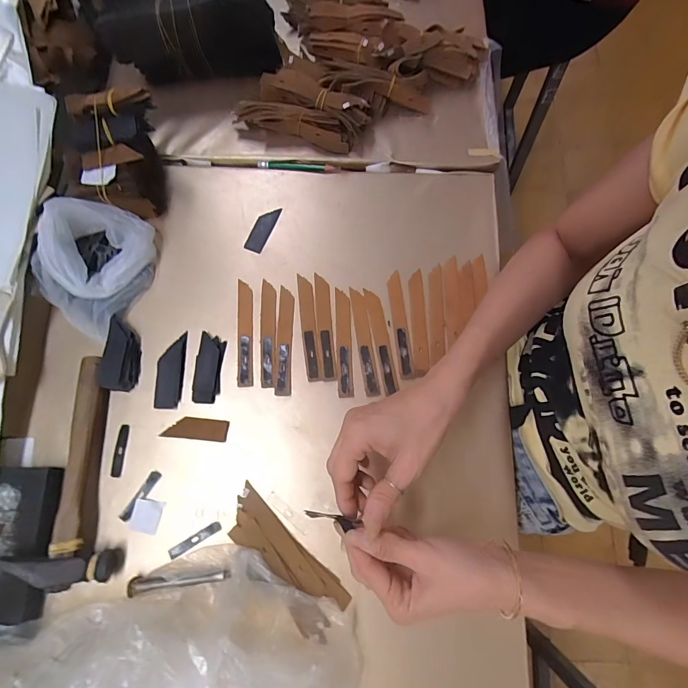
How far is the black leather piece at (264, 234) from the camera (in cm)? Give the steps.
Endpoints: (278, 208), (256, 254)
Physical size: about 6.3 cm
Apparent size = sqrt((278 - 256)^2 + (254 - 208)^2) = 51 px
Focal length: about 370 px
Distance from the camera = focal length * physical size / apparent size = 370 * 6.3 / 51 = 45.7 cm
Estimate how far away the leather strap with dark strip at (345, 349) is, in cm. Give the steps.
Endpoints: (341, 290), (345, 398)
Physical size: about 12.3 cm
Apparent size = sqrt((345 - 341)^2 + (398 - 290)^2) = 108 px
Distance from the camera = focal length * physical size / apparent size = 370 * 12.3 / 108 = 42.1 cm
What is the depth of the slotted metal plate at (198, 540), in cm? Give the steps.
Endpoints: (169, 556), (220, 524)
Physical size: about 6.0 cm
Apparent size = sqrt((220 - 169)^2 + (556 - 524)^2) = 60 px
Distance from the camera = focal length * physical size / apparent size = 370 * 6.0 / 60 = 37.0 cm
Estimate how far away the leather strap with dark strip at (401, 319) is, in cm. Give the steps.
Endpoints: (393, 273), (407, 379)
Physical size: about 12.2 cm
Apparent size = sqrt((407 - 393)^2 + (379 - 273)^2) = 107 px
Distance from the camera = focal length * physical size / apparent size = 370 * 12.2 / 107 = 42.2 cm
